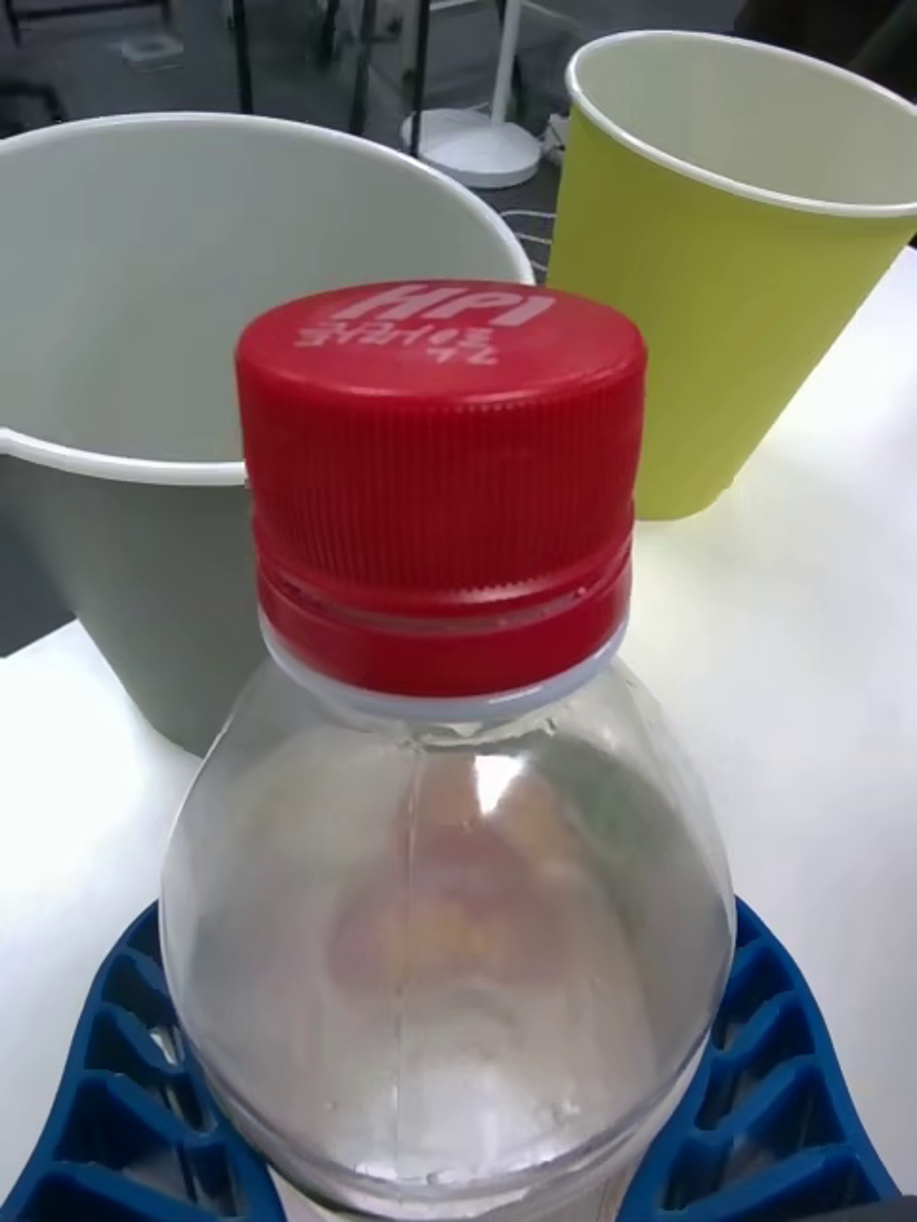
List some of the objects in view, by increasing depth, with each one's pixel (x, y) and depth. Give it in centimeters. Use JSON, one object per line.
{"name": "gray paper cup", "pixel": [136, 252], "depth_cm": 31.9}
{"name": "yellow-green paper cup", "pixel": [734, 199], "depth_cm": 33.0}
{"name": "white round stand base", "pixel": [476, 151], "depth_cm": 245.8}

